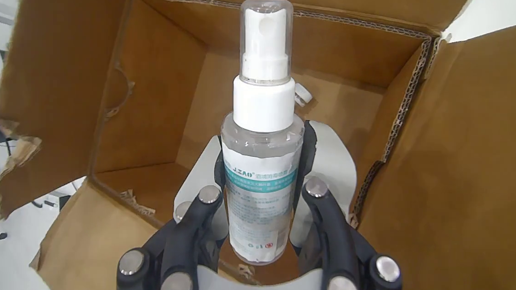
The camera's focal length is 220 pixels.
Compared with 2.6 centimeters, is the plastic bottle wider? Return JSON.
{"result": true}
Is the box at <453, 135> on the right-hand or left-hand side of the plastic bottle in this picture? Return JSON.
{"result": "right"}
